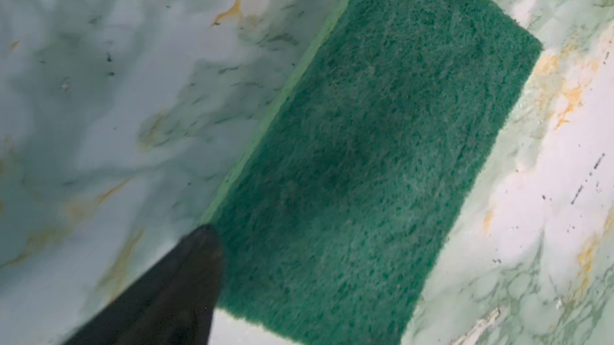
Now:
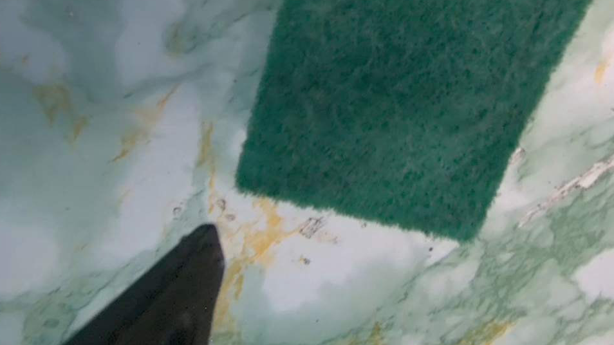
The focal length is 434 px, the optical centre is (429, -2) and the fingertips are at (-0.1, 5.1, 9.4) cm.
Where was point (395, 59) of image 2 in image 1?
[360, 165]
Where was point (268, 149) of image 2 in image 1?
[229, 239]
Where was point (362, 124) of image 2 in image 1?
[319, 223]
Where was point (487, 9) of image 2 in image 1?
[430, 136]
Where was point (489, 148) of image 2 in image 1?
[413, 264]
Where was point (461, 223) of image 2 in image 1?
out of view
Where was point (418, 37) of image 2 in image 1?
[380, 148]
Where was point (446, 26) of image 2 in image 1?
[401, 143]
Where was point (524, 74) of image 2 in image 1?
[448, 194]
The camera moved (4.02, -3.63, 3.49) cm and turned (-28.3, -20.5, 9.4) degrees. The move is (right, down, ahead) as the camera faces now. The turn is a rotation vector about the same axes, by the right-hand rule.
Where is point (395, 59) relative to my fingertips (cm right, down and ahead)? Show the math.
Same point in image 1: (360, 165)
Lens distortion: small
Without the rotation = (360, 165) rotated by (28.3, 20.5, -9.4) degrees = (529, -62)
Parallax in x = 529 − 395 = 134 px
Pixels from centre = 529 − 429 = 100 px
Depth = (focal length × move right − pixels from centre × move ahead) / parallax = (434 × 4.02 − 100 × 3.49) / 134 = (1744.68 − 349) / 134 = 1395.68 / 134 = 10.4 cm
Right of the camera = (x − centre x) × depth / focal length = (395 − 429) × 10.4 / 434 = -0.8 cm
Down from the camera = (y − centre y) × depth / focal length = (59 − (-2)) × 10.4 / 434 = 1.5 cm
Offset = (right, down, depth) − fingertips = (-0.8, 1.5, 10.4) − (-0.1, 5.1, 9.4) = (-0.7, -3.6, 1.0) cm
Between the fingers? no
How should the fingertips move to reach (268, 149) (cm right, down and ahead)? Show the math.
Same point in image 1: (229, 239)
Lens distortion: small
Without the rotation = (229, 239) rotated by (28.3, 20.5, -9.4) degrees = (430, 6)
Parallax in x = 430 − 268 = 162 px
Pixels from centre = 430 − 429 = 1 px
Depth = (focal length × move right − pixels from centre × move ahead) / parallax = (434 × 4.02 − 1 × 3.49) / 162 = (1744.68 − 3.49) / 162 = 1741.19 / 162 = 10.7 cm
Right of the camera ≈ -4.0 cm
Down from the camera ≈ 3.5 cm
Offset = (right, down, depth) − fingertips = (-4.0, 3.5, 10.7) − (-0.1, 5.1, 9.4) = (-3.9, -1.6, 1.3) cm
Between the fingers? no
